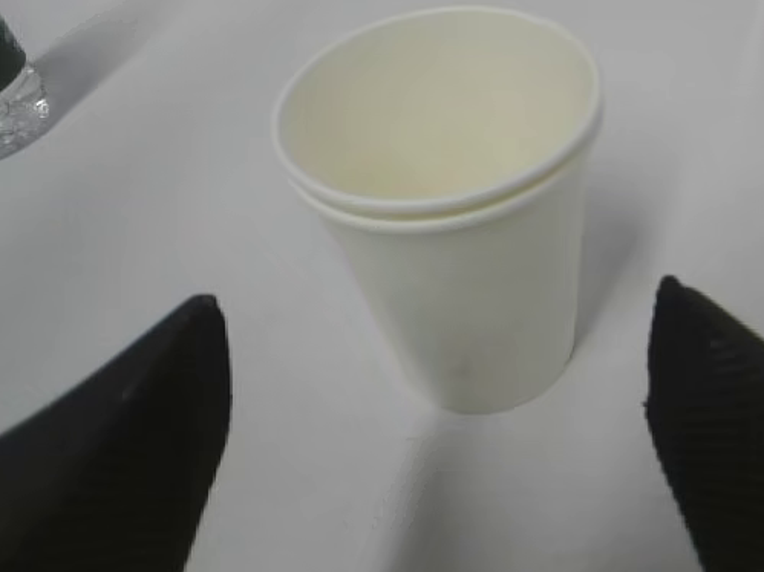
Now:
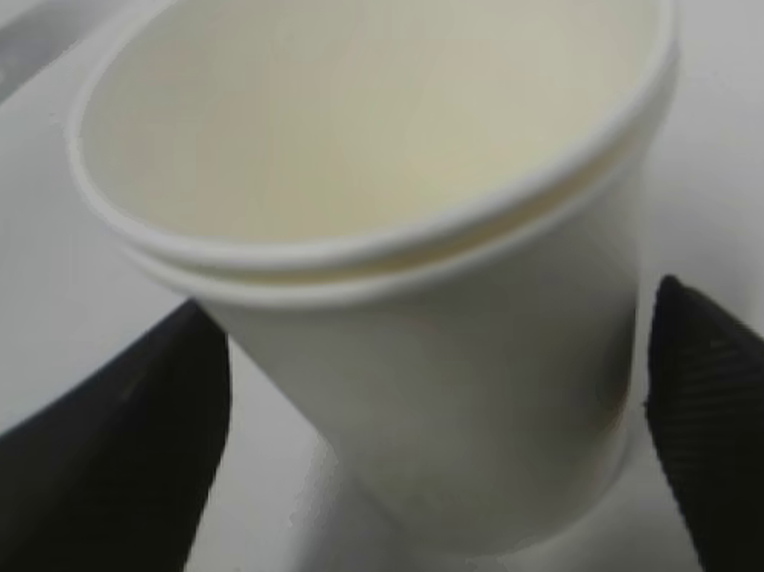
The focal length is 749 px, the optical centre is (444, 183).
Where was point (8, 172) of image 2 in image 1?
[79, 180]
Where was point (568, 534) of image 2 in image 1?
[541, 398]
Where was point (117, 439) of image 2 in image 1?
on the gripper
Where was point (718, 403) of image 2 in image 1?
on the gripper
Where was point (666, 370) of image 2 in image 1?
on the gripper
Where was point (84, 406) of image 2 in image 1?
on the gripper
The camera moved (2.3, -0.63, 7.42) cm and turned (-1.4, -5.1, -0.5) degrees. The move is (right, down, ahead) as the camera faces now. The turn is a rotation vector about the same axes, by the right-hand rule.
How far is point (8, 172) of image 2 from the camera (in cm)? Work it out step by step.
Same point in image 1: (79, 180)
Lens distortion: small
Without the rotation = (79, 180) rotated by (1.4, 5.1, 0.5) degrees = (158, 159)
Parallax in x = 158 − 8 = 150 px
Pixels from centre = 158 − 444 = -286 px
Depth = (focal length × move right − pixels from centre × move ahead) / parallax = (749 × 2.3 − (-286) × 7.42) / 150 = (1722.7 − (-2122.12)) / 150 = 3844.82 / 150 = 25.6 cm
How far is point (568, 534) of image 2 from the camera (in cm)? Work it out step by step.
Same point in image 1: (541, 398)
Lens distortion: small
Without the rotation = (541, 398) rotated by (1.4, 5.1, 0.5) degrees = (607, 383)
Parallax in y = 383 − 534 = -151 px
Pixels from centre = 383 − 183 = 200 px
Depth = (focal length × move down − pixels from centre × move ahead) / parallax = (749 × (-0.63) − 200 × 7.42) / (-151) = (-471.87 − 1484) / (-151) = -1955.87 / (-151) = 13.0 cm
